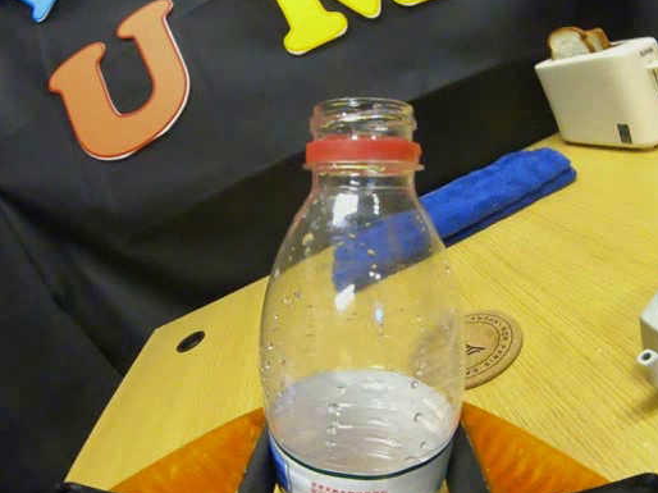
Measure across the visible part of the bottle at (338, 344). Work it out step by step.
Physical span ≈ 5.4 cm
Edges: (260, 347), (464, 341)
Apparent span = √((464 − 260)² + (347 − 341)²) = 204 px
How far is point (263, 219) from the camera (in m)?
0.671
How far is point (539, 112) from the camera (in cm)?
63.6
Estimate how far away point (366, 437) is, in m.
0.093
